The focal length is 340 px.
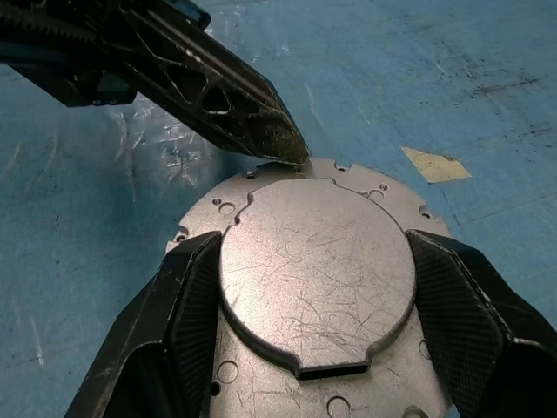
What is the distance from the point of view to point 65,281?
139 mm

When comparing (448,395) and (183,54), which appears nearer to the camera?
(448,395)

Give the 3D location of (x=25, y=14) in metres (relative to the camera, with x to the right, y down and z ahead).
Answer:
(-0.061, -0.048, 0.083)

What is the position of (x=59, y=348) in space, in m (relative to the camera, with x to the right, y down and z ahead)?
(-0.077, 0.050, 0.123)

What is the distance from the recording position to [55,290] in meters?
0.136

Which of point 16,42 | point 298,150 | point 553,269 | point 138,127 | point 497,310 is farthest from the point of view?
point 138,127

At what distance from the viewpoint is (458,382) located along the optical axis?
0.071 metres

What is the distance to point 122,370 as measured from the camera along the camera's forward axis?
56 millimetres

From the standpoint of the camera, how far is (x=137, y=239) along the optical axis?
151 mm

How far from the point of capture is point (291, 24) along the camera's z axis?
0.898 feet

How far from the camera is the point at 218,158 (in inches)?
7.07

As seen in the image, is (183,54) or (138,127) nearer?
(183,54)

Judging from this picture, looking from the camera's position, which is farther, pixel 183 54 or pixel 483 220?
pixel 483 220

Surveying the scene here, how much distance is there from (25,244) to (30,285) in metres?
0.022

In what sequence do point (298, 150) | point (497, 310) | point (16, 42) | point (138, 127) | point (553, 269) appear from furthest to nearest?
point (138, 127), point (553, 269), point (298, 150), point (16, 42), point (497, 310)

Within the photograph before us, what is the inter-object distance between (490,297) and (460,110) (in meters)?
0.178

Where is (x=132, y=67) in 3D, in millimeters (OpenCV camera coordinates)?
(-43, -44, 104)

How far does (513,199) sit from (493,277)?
0.123m

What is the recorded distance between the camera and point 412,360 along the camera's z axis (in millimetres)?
81

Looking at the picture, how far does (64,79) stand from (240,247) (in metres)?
0.076

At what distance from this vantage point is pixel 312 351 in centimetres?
7.6

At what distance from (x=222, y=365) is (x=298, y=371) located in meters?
0.018

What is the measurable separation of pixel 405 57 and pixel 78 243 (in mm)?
239
